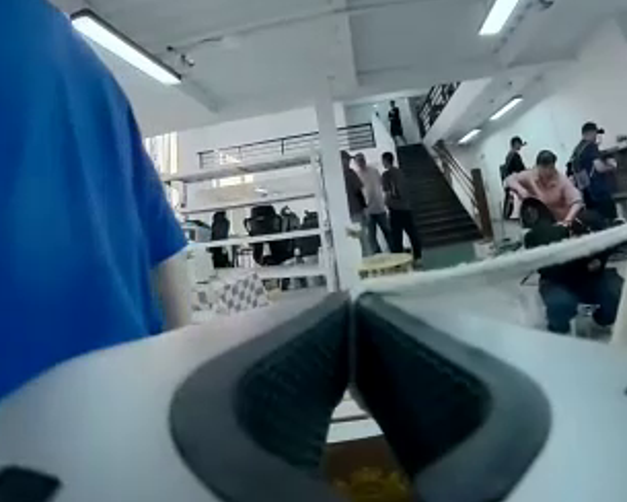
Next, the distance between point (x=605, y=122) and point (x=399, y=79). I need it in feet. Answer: 9.4 feet.
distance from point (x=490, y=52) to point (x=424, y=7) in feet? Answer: 5.3 feet.
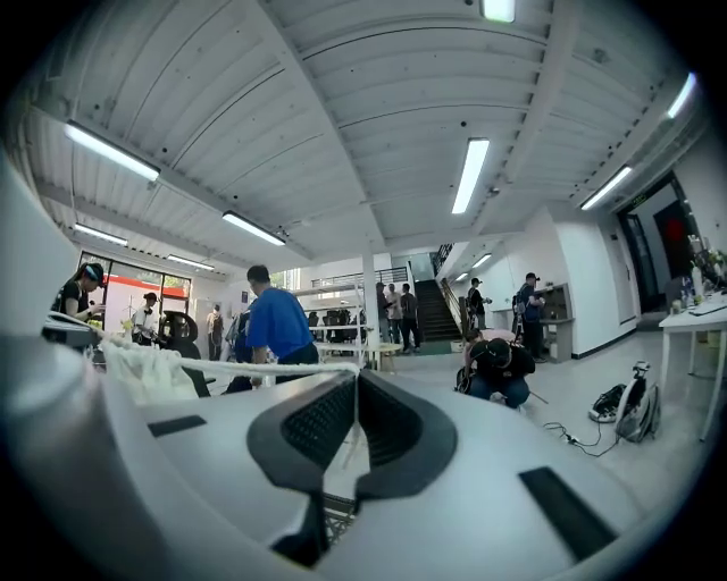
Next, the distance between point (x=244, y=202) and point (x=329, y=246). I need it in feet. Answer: 6.9 feet.
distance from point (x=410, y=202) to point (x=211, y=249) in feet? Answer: 14.6 feet.
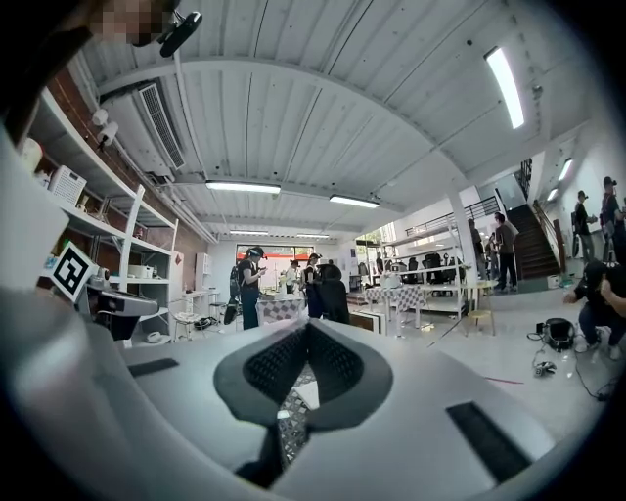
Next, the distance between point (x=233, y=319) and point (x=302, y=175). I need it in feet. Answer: 8.6 feet.
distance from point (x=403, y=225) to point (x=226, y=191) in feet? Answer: 19.7 feet.
